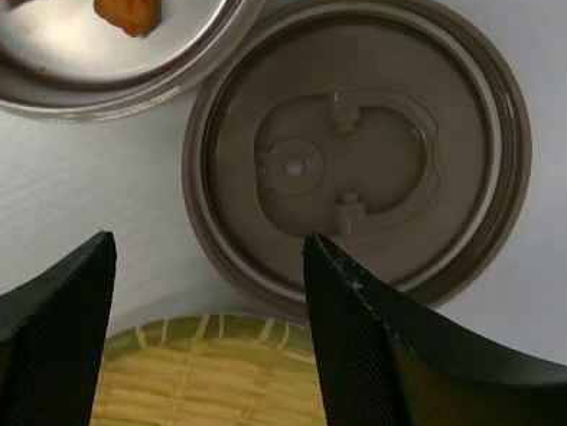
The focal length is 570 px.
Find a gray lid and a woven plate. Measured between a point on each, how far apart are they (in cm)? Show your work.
Gray lid: pixel (365, 124), depth ~ 19.9 cm
Woven plate: pixel (208, 420), depth ~ 21.4 cm
Gap in the image plane ~ 12.4 cm
Depth gap = 21.4 - 19.9 = 1.5 cm
Distance = sqrt(gap in the image plane**2 + depth gap**2) = sqrt(12.4**2 + 1.5**2) = 12.5 cm
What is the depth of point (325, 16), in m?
0.189
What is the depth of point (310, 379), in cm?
20.5
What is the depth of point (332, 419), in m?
0.119
